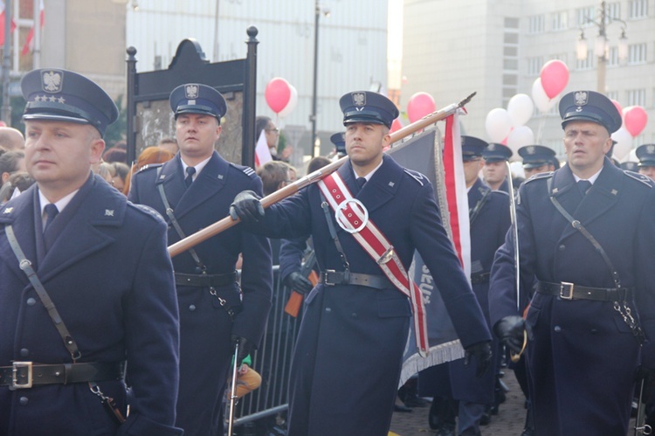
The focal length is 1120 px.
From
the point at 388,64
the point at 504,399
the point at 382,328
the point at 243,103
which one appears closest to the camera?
the point at 382,328

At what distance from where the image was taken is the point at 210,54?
61438 millimetres

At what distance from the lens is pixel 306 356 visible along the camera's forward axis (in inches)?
239

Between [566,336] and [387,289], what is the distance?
3.46ft

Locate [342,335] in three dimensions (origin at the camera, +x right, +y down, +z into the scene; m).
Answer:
(0.08, 0.63, 5.98)

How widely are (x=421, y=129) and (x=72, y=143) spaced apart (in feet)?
12.4

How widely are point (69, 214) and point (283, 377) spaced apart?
510 cm

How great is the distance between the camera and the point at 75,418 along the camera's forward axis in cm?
372

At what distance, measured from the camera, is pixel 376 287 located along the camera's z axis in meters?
6.02

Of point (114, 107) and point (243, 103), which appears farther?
point (243, 103)

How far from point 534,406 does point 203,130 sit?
2.47 metres

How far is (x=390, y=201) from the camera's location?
6.13 m

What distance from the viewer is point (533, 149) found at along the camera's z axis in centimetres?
1173

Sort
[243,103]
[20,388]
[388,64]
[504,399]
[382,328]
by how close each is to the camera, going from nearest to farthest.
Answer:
[20,388] < [382,328] < [243,103] < [504,399] < [388,64]

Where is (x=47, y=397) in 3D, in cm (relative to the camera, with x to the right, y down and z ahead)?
(-92, 59, 371)

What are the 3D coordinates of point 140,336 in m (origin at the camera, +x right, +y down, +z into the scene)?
(-0.64, 0.40, 3.82)

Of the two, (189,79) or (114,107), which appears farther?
(189,79)

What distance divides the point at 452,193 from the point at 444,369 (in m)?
1.91

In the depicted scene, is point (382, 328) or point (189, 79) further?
point (189, 79)

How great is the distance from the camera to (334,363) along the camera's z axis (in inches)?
234

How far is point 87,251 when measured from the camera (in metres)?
3.77

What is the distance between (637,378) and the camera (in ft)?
20.4

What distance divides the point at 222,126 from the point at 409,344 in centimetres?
254
